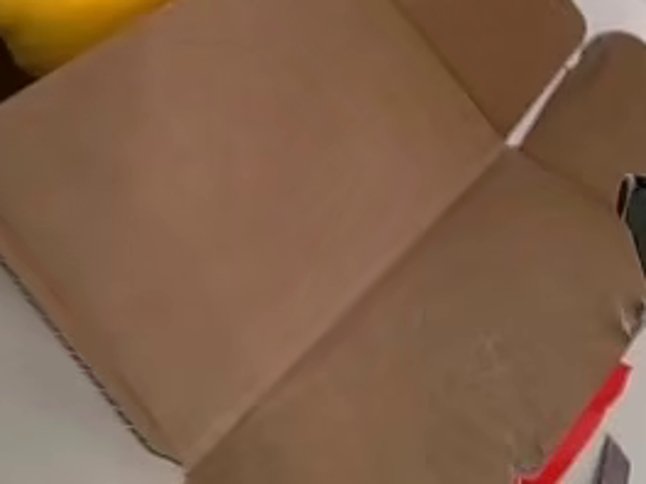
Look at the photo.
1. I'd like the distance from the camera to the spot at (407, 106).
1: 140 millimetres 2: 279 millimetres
2: 279 millimetres
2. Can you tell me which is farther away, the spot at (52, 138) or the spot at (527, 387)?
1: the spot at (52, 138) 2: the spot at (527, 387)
2: the spot at (527, 387)
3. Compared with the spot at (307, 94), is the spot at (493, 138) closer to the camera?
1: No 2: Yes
1: No
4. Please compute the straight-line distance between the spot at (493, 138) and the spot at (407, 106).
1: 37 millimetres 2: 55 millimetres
1: 37 millimetres
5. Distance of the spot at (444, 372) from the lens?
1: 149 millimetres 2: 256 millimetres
2: 256 millimetres
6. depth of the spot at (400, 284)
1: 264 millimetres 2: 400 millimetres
1: 264 millimetres
